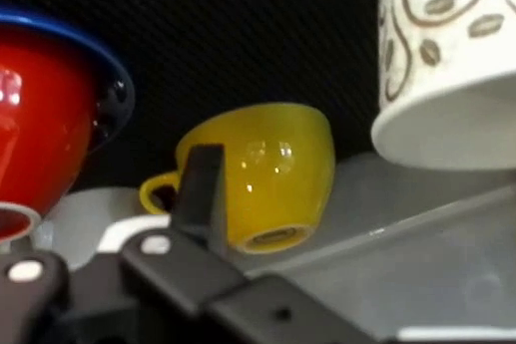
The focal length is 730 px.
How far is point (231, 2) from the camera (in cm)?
30.6
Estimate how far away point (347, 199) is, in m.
0.486
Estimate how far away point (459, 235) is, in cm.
45.9
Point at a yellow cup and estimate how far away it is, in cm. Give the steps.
Location: (271, 135)
Edge pixels: (231, 111), (310, 233)
Span in pixels = √((310 − 231)² + (233 − 111)²) = 145 px
Actual span ≈ 8.2 cm
Distance from the camera = focal length × actual span / span in pixels = 730 × 8.2 / 145 = 41.3 cm
